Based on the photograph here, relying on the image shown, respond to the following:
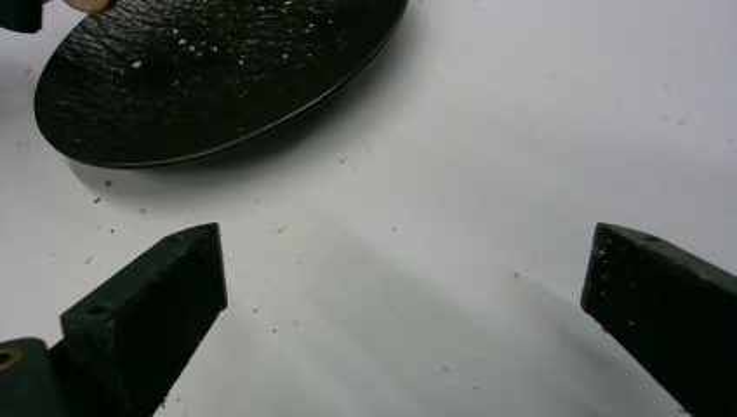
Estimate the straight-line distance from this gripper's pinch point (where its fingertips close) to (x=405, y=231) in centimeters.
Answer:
2.5

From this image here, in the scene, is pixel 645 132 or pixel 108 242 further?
pixel 108 242

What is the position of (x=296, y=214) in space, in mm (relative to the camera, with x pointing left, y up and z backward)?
(28, -3, -151)

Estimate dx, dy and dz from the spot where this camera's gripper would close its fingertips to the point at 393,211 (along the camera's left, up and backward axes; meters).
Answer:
(-0.001, 0.005, -0.030)

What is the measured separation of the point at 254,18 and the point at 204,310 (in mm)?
200

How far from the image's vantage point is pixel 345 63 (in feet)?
0.538

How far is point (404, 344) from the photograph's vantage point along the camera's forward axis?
116mm

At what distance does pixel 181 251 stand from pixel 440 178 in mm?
99

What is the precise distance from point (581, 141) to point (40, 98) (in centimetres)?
25.9

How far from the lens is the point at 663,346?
6.9cm

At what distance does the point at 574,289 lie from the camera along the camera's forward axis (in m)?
0.115

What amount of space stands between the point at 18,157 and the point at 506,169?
0.256 m

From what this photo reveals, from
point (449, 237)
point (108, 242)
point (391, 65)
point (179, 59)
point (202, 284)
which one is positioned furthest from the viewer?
point (179, 59)

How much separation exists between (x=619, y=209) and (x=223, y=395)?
0.142 m

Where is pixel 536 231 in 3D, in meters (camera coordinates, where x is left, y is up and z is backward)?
(-0.057, -0.008, -0.127)

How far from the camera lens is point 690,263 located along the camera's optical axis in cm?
6.7

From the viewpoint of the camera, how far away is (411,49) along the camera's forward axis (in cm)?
19.5

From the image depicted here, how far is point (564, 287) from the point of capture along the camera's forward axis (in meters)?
0.115

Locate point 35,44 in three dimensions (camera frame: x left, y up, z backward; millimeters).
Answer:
(252, 125, -286)

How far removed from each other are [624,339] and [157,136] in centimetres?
18.3

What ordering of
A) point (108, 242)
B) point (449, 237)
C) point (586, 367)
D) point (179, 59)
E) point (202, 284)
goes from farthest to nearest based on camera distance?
point (179, 59), point (108, 242), point (449, 237), point (586, 367), point (202, 284)

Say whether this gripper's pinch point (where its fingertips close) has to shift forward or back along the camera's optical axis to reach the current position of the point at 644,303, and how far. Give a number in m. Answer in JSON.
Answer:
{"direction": "back", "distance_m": 0.040}

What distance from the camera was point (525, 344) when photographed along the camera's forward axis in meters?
0.109

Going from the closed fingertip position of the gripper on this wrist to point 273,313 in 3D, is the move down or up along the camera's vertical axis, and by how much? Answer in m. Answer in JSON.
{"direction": "down", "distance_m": 0.030}

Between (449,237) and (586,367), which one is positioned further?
(449,237)

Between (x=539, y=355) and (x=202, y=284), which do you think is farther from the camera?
(x=539, y=355)

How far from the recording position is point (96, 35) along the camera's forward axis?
9.08 inches
